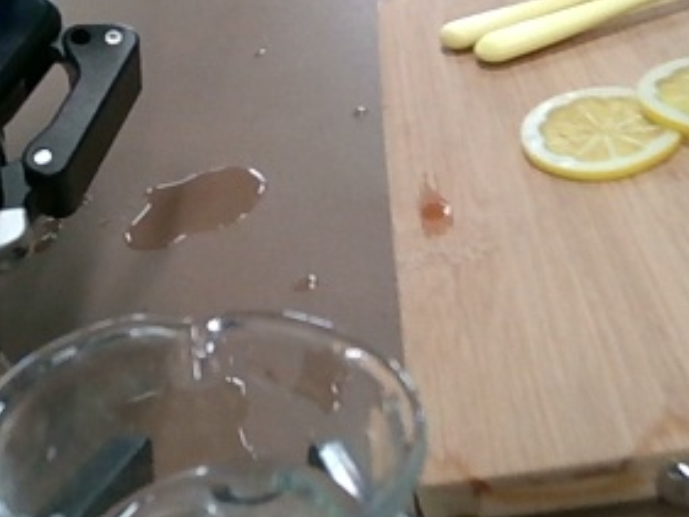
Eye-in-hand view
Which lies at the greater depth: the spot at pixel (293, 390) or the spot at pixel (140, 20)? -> the spot at pixel (140, 20)
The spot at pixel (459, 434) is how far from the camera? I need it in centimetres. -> 25.9 centimetres
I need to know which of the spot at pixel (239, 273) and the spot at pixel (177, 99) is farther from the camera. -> the spot at pixel (177, 99)
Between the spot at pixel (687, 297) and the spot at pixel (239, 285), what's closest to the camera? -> the spot at pixel (687, 297)
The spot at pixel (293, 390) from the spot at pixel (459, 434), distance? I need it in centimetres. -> 13.4 centimetres
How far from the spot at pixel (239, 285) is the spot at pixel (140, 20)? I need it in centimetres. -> 32.7 centimetres
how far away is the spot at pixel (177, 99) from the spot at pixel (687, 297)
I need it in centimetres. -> 31.6 centimetres
